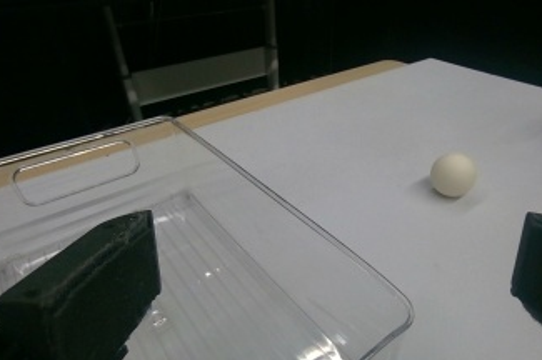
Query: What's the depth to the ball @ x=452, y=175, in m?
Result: 0.32 m
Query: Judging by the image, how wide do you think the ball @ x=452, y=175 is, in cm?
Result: 4 cm
